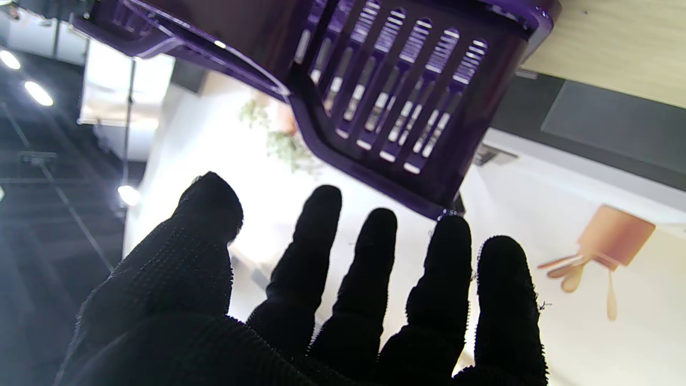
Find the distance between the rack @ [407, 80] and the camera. Approximately 21.0 cm.
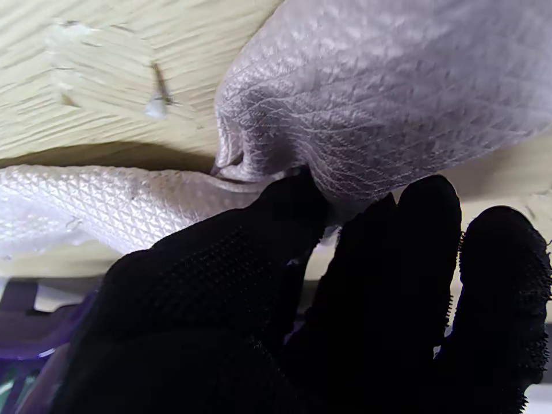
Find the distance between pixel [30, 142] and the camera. Approximately 11.2 cm.
